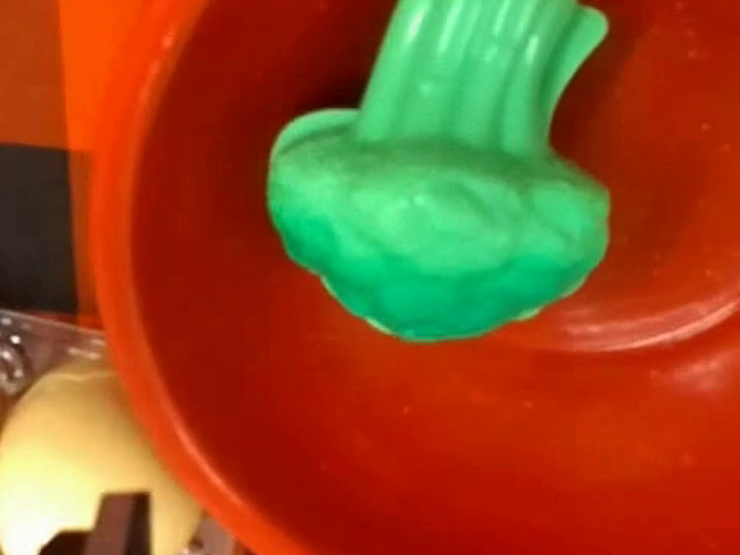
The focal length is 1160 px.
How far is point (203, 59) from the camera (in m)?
0.172
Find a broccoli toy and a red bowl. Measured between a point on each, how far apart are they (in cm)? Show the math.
Broccoli toy: at (442, 206), depth ≈ 17.4 cm
Red bowl: at (736, 468), depth ≈ 22.1 cm
Offset in the image plane ≈ 7.6 cm
Depth offset = 22.1 − 17.4 = 4.7 cm
Straight-line distance = √(offset in the image plane² + depth offset²) = √(7.6² + 4.7²) = 8.9 cm
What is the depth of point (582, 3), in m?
0.198
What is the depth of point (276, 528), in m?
0.212
